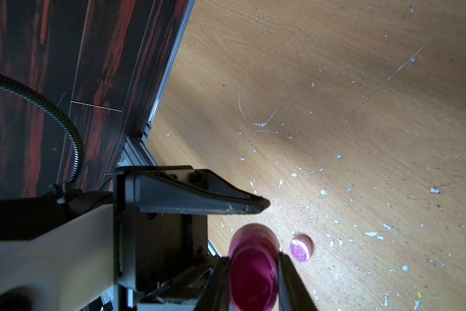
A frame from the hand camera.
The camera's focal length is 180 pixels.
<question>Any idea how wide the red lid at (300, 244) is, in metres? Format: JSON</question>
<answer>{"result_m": 0.035}</answer>
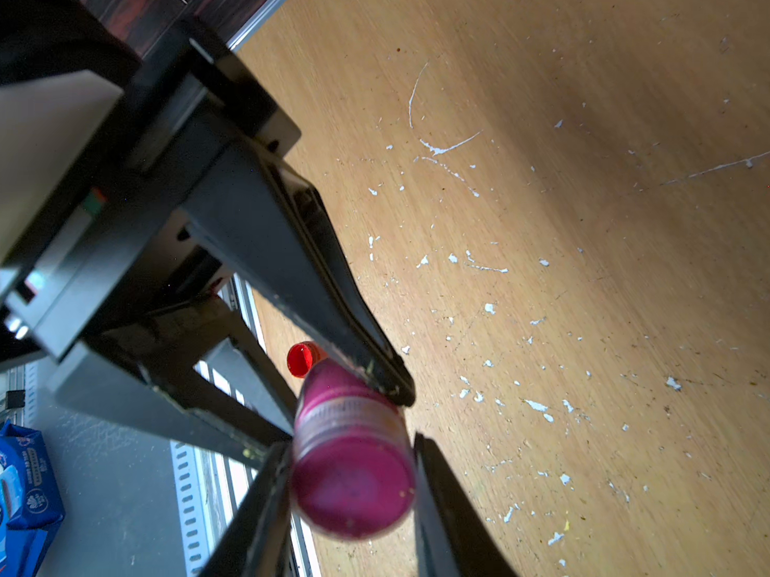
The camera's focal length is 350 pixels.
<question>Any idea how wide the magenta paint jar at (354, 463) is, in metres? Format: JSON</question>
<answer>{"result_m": 0.028}</answer>
